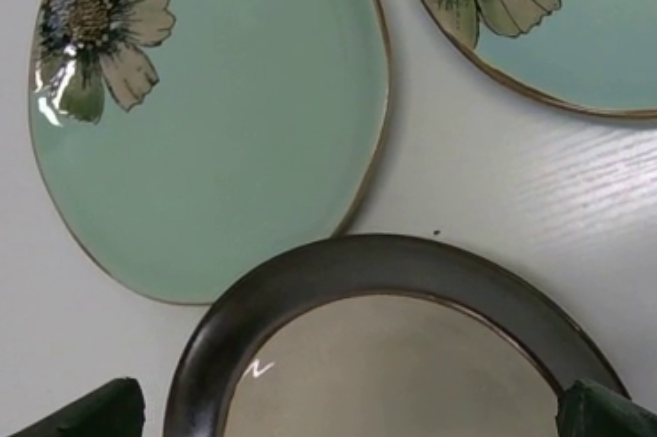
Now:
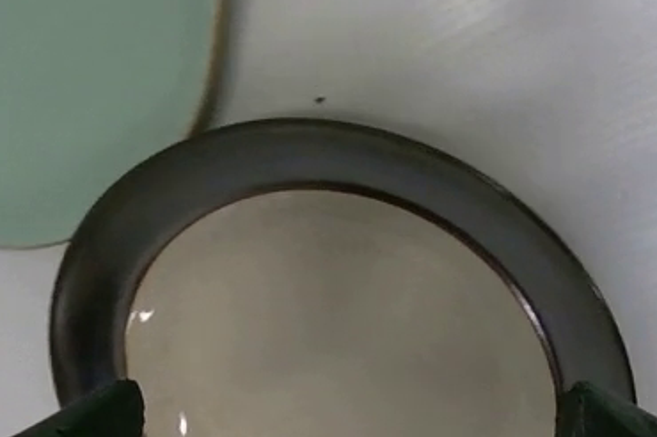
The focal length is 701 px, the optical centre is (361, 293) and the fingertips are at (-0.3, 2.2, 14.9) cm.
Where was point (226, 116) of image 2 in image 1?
[363, 229]
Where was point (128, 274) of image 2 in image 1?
[254, 337]
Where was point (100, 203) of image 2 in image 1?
[247, 276]
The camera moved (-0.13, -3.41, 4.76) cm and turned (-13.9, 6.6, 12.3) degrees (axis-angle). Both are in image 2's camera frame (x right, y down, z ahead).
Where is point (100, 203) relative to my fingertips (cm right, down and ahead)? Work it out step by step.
In image 1: (247, 276)
Lens distortion: small
With the camera's turn undone = (247, 276) rotated by (13.9, -6.6, -12.3) degrees = (137, 135)
Shift in y = 135 - 203 = -68 px
Pixels from centre = 135 - 293 = -158 px
Depth = (focal length * move down - pixels from centre * move ahead) / shift = (701 * (-3.41) - (-158) * 4.76) / (-68) = (-2390.41 - (-752.08)) / (-68) = -1638.33 / (-68) = 24.1 cm
Right of the camera = (x - centre x) * depth / focal length = (100 - 361) * 24.1 / 701 = -9.0 cm
Down from the camera = (y - centre y) * depth / focal length = (203 - 293) * 24.1 / 701 = -3.1 cm
Offset = (right, down, depth) - fingertips = (-9.0, -3.1, 24.1) - (-0.3, 2.2, 14.9) = (-8.7, -5.3, 9.2) cm
Would the fingertips close on that exact spot? no
